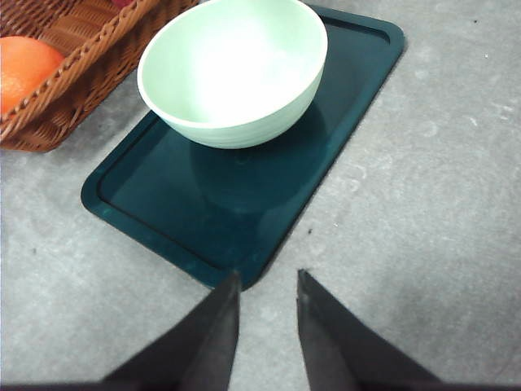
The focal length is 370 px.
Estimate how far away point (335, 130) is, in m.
0.28
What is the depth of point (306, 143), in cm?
27.9
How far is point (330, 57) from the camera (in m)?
0.32
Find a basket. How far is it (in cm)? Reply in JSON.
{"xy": [102, 40], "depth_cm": 28.6}
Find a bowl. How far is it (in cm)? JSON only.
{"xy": [230, 72], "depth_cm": 30.8}
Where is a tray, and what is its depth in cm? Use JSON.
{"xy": [216, 211], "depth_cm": 26.2}
